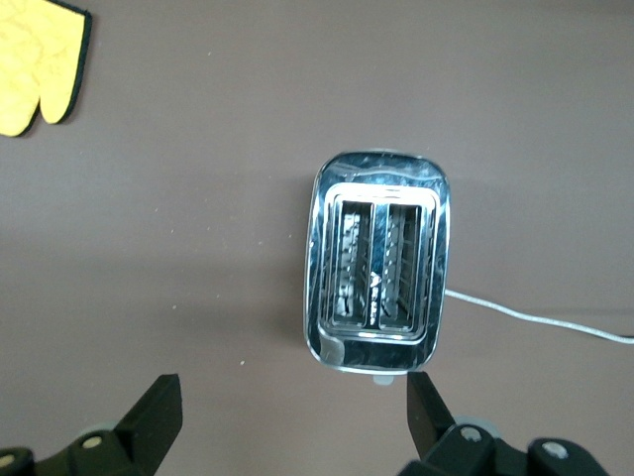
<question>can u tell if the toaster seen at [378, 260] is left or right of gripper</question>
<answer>right</answer>
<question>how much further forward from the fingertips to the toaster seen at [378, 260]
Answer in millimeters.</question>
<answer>256</answer>
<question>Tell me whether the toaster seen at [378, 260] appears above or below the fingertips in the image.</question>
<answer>above</answer>
